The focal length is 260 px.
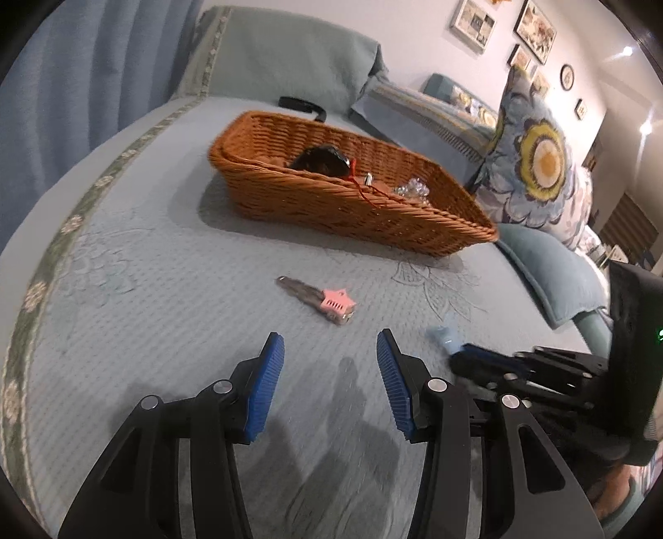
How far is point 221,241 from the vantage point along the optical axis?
0.608 ft

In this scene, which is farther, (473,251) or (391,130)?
(391,130)

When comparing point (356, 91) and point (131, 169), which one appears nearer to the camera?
point (131, 169)

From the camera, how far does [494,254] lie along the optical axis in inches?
15.19

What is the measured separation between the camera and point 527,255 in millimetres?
387

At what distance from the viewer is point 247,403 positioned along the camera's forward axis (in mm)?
70

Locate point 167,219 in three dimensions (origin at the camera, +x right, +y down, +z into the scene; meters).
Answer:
(-0.140, -0.043, 0.184)

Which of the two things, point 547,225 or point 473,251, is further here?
point 547,225

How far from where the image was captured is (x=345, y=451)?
107mm

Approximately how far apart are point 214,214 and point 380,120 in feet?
2.673

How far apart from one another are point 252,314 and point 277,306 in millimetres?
18

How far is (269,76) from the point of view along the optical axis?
0.784 metres

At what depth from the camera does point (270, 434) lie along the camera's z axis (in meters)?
0.103

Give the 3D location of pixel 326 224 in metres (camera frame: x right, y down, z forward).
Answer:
(-0.004, -0.040, 0.223)

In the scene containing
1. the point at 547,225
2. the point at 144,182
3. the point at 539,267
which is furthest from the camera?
the point at 547,225

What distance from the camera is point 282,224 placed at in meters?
0.223

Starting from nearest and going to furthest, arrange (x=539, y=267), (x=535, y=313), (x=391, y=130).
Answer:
1. (x=535, y=313)
2. (x=539, y=267)
3. (x=391, y=130)

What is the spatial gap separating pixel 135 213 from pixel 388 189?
0.311 metres

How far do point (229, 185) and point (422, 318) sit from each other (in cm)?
18.8

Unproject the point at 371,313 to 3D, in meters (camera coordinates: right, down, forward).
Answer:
(0.029, 0.032, 0.181)

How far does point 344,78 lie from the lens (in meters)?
0.872

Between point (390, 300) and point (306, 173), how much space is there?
11.4 centimetres

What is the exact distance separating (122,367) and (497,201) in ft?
1.960
